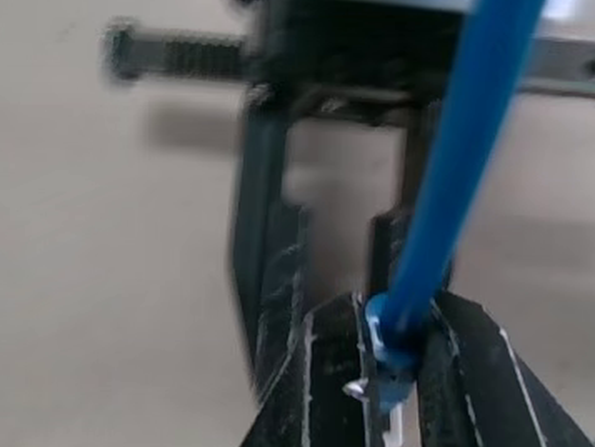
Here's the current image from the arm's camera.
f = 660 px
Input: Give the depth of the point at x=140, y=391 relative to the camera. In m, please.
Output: About 0.139 metres.
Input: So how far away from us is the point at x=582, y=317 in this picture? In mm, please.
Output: The point at x=582, y=317 sits about 154 millimetres away.
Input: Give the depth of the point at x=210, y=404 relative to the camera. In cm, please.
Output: The point at x=210, y=404 sits about 13.9 centimetres away.
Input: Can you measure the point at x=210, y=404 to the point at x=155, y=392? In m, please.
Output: Straight line: 0.012 metres.
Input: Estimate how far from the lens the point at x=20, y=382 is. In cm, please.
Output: Approximately 13.8 centimetres.
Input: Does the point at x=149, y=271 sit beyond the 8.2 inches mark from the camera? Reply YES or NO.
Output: NO
